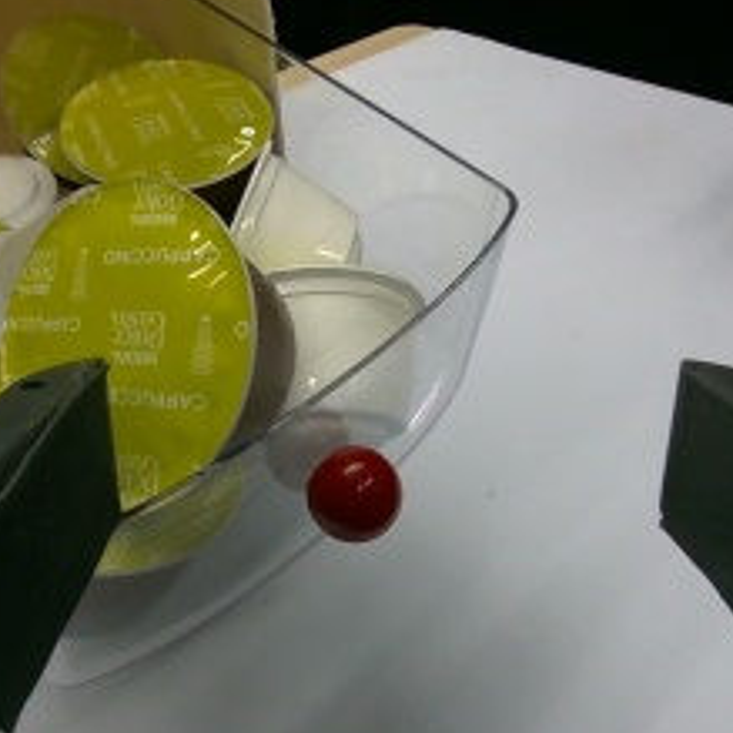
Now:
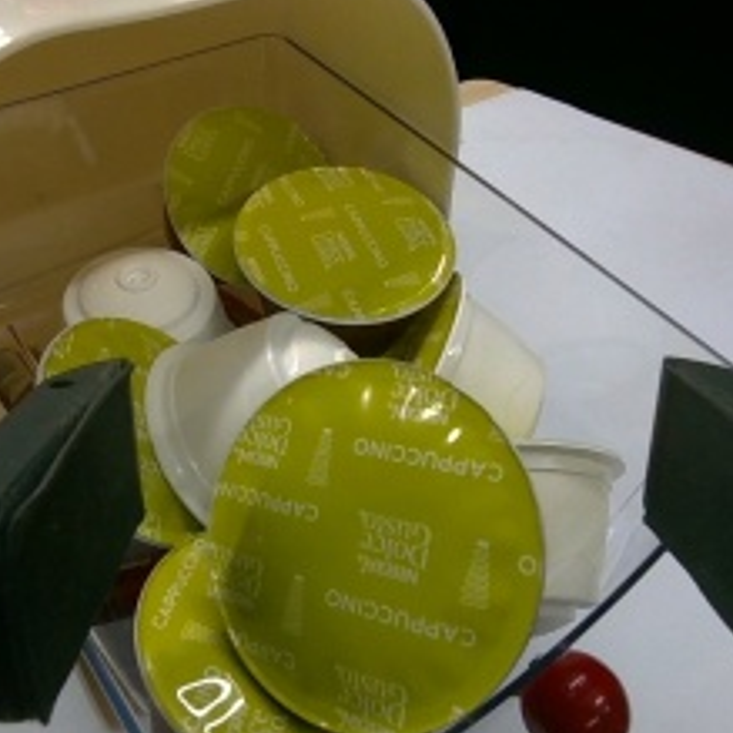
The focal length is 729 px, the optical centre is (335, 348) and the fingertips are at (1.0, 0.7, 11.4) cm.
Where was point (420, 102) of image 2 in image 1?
out of view
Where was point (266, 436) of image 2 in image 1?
[40, 269]
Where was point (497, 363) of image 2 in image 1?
[305, 214]
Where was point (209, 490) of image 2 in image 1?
[4, 330]
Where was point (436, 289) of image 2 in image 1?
[250, 156]
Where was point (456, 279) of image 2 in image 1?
[272, 147]
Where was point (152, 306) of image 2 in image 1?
out of view
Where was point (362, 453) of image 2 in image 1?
[110, 262]
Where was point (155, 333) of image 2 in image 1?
out of view
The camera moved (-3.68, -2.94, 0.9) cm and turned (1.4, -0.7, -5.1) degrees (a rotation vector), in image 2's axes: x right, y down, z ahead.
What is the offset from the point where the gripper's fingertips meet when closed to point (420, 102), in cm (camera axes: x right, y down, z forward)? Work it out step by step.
Same point in image 1: out of view, so can't triangulate
Estimated depth ≈ 17.5 cm
Right of the camera = (x − centre x) × depth / focal length = (420 − 335) × 17.5 / 729 = 2.0 cm
Down from the camera = (y − centre y) × depth / focal length = (102 − 348) × 17.5 / 729 = -5.9 cm
From the fingertips = (right, down, depth) − fingertips = (2.0, -5.9, 17.5) − (1.0, 0.7, 11.4) = (1.0, -6.6, 6.1) cm
Between the fingers? no
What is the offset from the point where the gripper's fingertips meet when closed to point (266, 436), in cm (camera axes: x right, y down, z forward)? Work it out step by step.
Same point in image 1: (40, 269)
Lens distortion: small
With the camera's turn undone = (40, 269) rotated by (-1.4, 0.7, 5.1) degrees = (58, 262)
Parallax in x = 58 − 266 = -208 px
Pixels from centre = 58 − 335 = -277 px
Depth = (focal length × move right − pixels from centre × move ahead) / parallax = (729 × (-3.68) − (-277) × 0.9) / (-208) = (-2682.72 − (-249.3)) / (-208) = -2433.42 / (-208) = 11.7 cm
Right of the camera = (x − centre x) × depth / focal length = (266 − 335) × 11.7 / 729 = -1.1 cm
Down from the camera = (y − centre y) × depth / focal length = (436 − 348) × 11.7 / 729 = 1.4 cm
From the fingertips = (right, down, depth) − fingertips = (-1.1, 1.4, 11.7) − (1.0, 0.7, 11.4) = (-2.1, 0.7, 0.3) cm
Between the fingers? maybe
